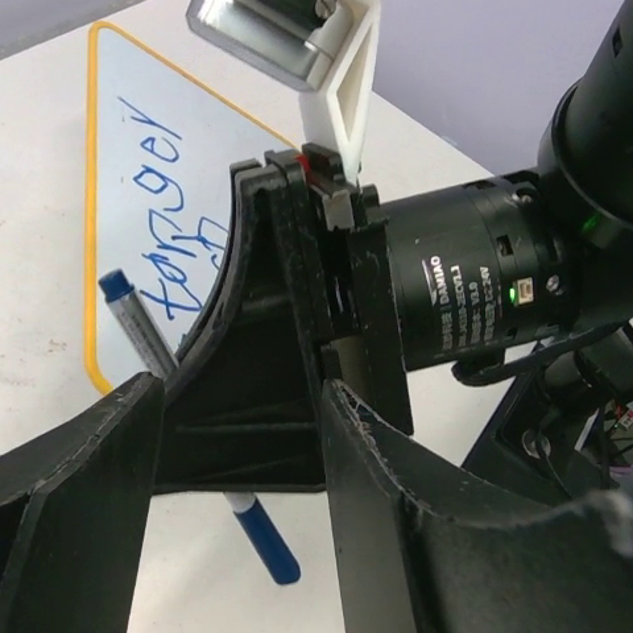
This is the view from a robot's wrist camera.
1. For someone standing in front of the camera and facing it, is the blue cap at (115,284) to their left or right?
right
2. To tow the blue cap at (115,284) further from the centre of the photo, which side of it should the rope be tied to, left or right?
left
